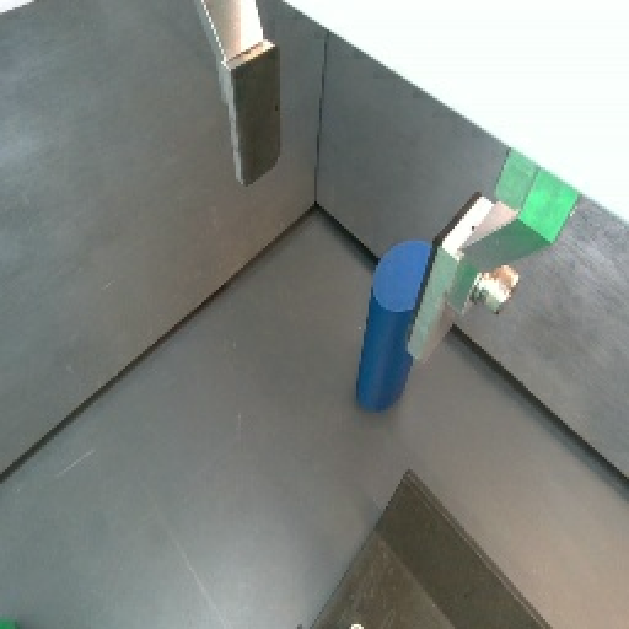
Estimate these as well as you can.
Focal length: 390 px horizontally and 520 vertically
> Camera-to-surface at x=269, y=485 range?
about 11.1 inches
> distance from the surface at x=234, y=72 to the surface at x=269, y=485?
about 8.8 inches
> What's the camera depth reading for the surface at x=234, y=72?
about 4.6 inches
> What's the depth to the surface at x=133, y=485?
about 11.1 inches
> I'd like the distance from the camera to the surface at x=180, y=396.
about 12.4 inches
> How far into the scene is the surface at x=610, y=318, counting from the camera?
about 11.1 inches
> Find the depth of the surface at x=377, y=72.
about 15.0 inches
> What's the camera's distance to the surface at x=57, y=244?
about 11.5 inches
